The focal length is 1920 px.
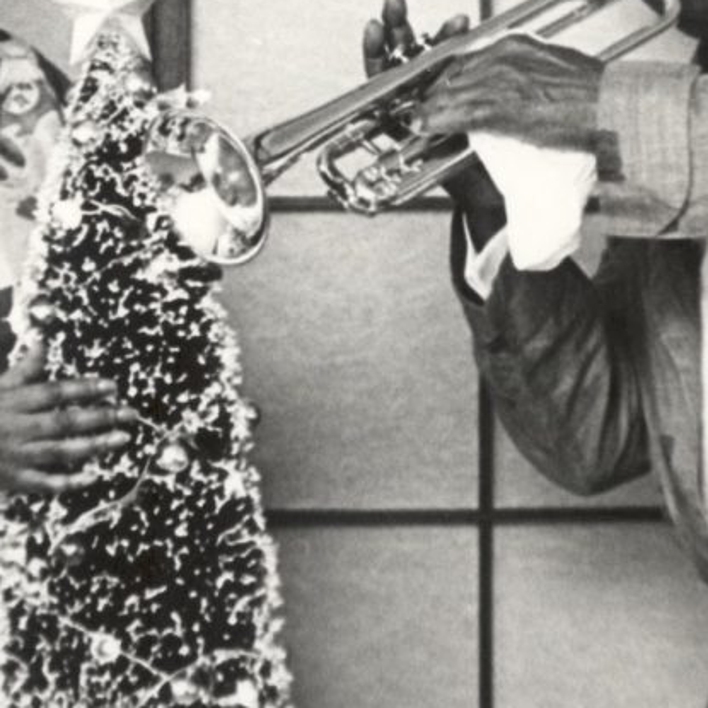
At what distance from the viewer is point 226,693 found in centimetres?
138

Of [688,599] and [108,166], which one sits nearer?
[108,166]

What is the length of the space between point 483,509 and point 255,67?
461 mm

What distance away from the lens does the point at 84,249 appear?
1358 millimetres

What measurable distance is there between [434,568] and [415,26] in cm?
50

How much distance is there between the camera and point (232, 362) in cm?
138

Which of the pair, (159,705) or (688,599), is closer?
(159,705)

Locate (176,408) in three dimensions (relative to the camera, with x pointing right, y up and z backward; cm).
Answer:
(-13, -4, -137)

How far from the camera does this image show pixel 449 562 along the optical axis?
178 centimetres

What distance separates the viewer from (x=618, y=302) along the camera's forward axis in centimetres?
162

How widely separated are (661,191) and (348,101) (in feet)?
0.85

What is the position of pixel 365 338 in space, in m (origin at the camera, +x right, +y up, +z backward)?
(0.01, 0.01, -1.78)

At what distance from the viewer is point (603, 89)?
4.33 feet

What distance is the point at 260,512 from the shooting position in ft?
4.58

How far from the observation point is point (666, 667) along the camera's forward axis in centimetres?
177

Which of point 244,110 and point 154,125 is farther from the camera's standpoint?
point 244,110

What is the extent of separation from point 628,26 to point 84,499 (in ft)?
2.45

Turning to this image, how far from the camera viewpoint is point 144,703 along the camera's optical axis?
1367mm

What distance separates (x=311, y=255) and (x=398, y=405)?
0.16 metres

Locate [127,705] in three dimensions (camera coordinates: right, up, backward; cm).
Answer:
(-16, -25, -137)

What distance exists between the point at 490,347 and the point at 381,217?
24cm
